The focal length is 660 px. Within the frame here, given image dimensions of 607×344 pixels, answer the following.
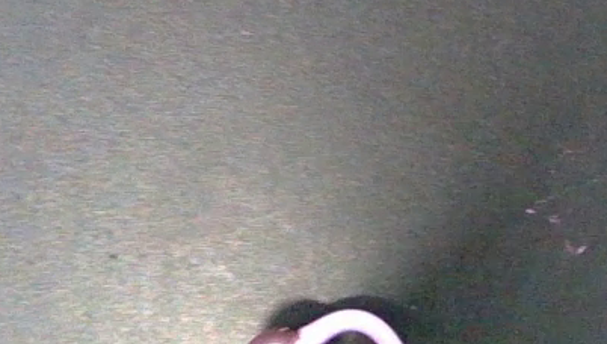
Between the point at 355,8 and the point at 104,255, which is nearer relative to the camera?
the point at 355,8

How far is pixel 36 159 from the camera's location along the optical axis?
0.129 meters

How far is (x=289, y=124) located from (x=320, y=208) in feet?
0.052

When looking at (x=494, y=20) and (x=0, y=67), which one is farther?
(x=0, y=67)

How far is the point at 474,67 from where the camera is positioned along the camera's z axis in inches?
4.11

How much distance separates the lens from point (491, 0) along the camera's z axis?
10.2cm

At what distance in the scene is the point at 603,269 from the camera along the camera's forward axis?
0.346 feet

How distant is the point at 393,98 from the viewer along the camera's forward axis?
0.357 ft

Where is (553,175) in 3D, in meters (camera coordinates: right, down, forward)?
(0.041, 0.001, 0.105)

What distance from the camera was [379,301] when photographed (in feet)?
0.383

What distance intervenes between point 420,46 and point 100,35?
0.058 metres

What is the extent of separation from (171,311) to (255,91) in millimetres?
45

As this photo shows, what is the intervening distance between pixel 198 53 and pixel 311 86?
0.021 metres

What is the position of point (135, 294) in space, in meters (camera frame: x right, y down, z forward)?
(-0.031, 0.023, 0.129)

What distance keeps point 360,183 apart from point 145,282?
0.149 feet

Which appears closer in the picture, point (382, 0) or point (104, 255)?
point (382, 0)

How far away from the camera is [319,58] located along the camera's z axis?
0.363 feet

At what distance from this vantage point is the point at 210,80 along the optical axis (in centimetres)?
11.7

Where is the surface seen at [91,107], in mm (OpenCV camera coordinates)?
(-38, -12, 124)

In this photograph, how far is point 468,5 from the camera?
103 millimetres

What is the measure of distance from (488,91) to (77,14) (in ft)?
0.244
